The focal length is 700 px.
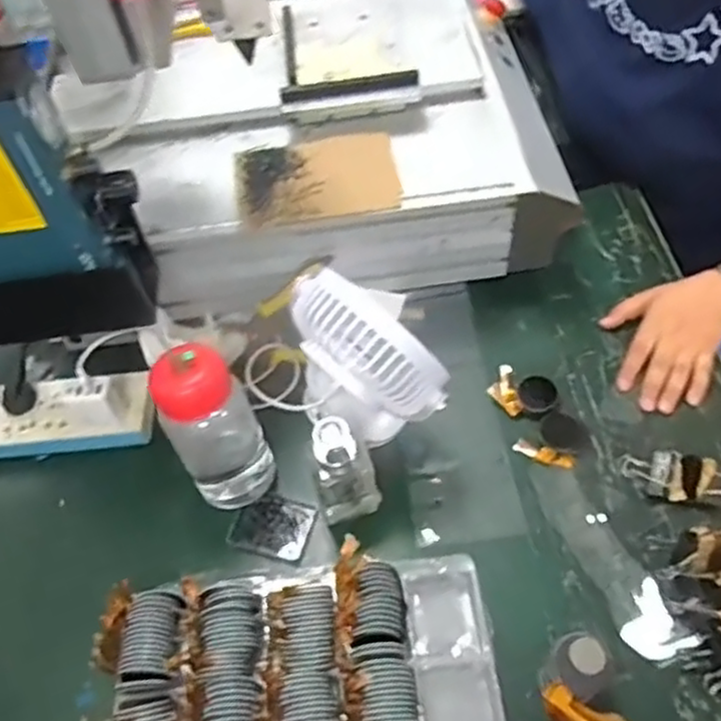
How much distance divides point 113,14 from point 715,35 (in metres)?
0.603

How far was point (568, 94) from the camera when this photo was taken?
925mm

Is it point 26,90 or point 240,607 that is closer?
point 26,90

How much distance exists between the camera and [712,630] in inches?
21.77

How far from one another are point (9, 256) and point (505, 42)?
63.9 centimetres

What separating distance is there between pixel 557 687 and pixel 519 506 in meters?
0.178

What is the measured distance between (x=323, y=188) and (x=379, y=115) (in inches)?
5.07

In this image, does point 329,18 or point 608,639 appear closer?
point 608,639

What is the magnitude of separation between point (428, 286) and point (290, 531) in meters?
0.311

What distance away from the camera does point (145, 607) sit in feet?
1.888

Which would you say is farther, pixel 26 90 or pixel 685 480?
pixel 685 480

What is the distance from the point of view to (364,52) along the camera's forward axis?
780 mm

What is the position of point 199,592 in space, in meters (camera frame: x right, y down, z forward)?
(-0.130, 0.188, 0.568)

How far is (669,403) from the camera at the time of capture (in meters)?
0.698

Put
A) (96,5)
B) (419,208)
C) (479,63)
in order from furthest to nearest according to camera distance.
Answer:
(479,63) > (419,208) > (96,5)

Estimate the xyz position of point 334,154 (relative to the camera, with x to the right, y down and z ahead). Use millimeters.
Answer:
(-27, -220, 749)

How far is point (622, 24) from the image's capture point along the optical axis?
32.32 inches

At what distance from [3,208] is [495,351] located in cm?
48.7

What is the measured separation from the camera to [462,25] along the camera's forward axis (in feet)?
2.761

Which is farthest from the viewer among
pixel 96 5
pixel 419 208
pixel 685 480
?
pixel 419 208

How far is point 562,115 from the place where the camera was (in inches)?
37.36

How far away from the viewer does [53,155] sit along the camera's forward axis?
0.501 metres

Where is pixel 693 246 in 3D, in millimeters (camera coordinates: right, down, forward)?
(409, -140, 859)
